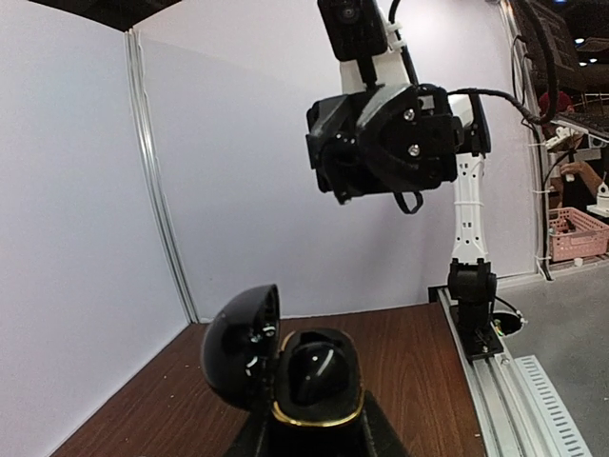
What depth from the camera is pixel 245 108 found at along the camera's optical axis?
76.8 centimetres

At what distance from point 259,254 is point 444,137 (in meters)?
0.72

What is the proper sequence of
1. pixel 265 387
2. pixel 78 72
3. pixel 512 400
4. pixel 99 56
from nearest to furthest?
1. pixel 265 387
2. pixel 512 400
3. pixel 78 72
4. pixel 99 56

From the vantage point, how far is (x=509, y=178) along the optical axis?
2.190 feet

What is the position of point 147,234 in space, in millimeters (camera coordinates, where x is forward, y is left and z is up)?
(823, 468, 10)

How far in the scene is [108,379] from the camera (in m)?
0.58

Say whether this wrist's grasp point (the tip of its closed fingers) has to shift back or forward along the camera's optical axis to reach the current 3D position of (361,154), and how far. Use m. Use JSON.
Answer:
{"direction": "forward", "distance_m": 0.039}

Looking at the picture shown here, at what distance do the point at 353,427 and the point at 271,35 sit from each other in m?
0.86

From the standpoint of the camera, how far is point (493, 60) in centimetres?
60.6

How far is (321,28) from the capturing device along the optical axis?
0.68 metres

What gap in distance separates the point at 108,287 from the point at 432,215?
31.52 inches

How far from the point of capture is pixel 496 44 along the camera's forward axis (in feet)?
1.94

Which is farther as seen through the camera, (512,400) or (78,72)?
(78,72)

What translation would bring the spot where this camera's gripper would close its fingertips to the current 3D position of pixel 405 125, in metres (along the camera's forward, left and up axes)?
(0.082, -0.053, 0.119)

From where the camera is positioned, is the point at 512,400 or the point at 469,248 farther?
the point at 469,248

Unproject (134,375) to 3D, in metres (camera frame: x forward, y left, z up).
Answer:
(0.635, 0.424, -0.326)

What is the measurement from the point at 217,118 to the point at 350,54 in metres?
0.70

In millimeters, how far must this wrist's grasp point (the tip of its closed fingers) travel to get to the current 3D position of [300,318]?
743

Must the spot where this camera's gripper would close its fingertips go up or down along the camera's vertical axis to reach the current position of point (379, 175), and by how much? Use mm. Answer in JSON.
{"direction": "up", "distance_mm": 84}

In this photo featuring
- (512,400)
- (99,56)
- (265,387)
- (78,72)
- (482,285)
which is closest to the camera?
(265,387)

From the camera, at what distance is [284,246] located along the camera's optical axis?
0.83 metres

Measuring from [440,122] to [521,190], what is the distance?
0.65 meters

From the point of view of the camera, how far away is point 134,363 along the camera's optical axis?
674 millimetres

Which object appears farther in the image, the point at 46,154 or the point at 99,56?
the point at 99,56

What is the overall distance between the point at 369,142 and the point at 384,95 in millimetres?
48

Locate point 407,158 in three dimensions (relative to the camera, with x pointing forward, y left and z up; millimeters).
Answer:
(177, -55, 46)

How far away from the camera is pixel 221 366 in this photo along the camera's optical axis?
2.75 inches
